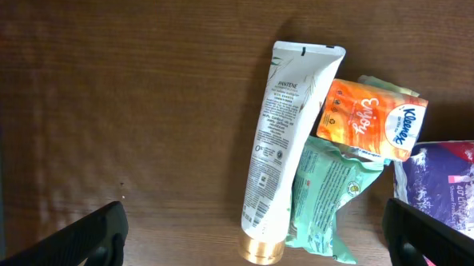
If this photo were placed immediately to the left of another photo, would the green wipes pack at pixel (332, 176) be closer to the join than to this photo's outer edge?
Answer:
yes
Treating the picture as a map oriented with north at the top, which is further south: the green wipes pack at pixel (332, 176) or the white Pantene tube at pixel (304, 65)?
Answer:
the green wipes pack
